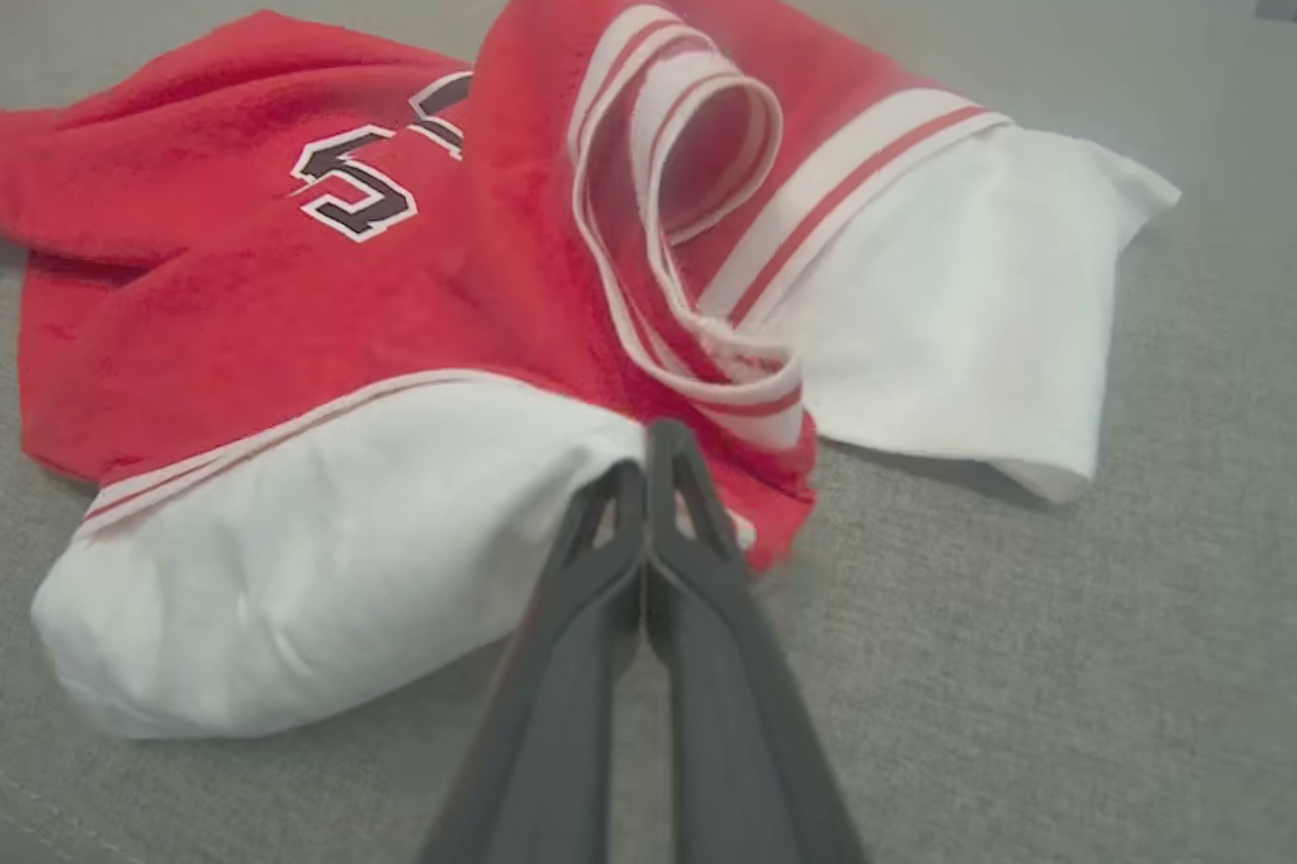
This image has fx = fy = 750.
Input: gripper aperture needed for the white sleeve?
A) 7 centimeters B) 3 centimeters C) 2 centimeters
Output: A
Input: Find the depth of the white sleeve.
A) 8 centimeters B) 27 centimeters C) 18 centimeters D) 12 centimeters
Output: C
